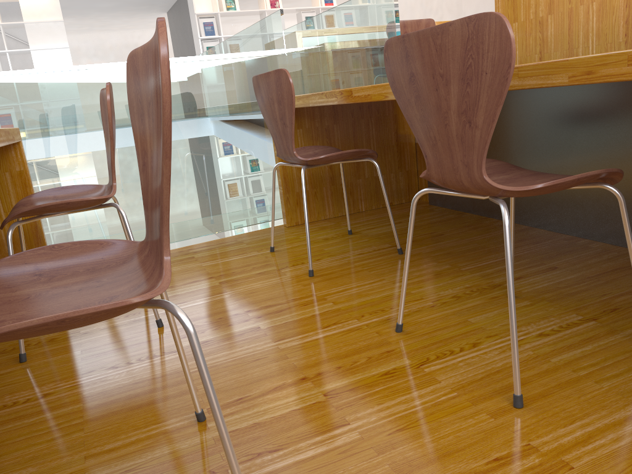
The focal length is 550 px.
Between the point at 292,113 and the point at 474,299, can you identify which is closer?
the point at 474,299

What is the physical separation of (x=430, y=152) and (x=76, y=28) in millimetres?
10896

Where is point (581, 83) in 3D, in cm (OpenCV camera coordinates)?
(48, -27, 98)

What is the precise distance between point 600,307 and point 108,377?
1.23 meters

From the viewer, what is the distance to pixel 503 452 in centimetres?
89

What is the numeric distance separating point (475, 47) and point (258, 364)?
2.70 feet

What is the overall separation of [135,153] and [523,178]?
5.46 ft

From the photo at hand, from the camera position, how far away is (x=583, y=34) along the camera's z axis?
2.05 meters

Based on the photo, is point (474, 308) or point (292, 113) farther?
point (292, 113)

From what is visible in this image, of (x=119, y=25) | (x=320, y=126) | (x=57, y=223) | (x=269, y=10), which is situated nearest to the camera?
(x=57, y=223)

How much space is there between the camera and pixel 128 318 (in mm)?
1686

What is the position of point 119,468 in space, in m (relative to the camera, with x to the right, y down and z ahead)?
(-0.35, 0.41, 0.96)

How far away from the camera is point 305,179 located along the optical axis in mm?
2637

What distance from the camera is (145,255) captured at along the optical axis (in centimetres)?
83

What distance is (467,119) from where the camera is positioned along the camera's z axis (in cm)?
100

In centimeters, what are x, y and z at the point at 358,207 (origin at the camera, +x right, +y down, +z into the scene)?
(22, -15, 278)

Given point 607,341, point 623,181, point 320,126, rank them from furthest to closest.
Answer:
point 320,126 → point 623,181 → point 607,341

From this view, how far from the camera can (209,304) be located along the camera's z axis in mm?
1722

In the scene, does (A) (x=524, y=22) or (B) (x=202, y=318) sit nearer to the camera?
(B) (x=202, y=318)

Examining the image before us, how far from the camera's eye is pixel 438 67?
3.33 ft

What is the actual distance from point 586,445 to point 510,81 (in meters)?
0.60

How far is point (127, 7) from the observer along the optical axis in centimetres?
881

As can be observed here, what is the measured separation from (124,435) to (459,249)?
4.37ft
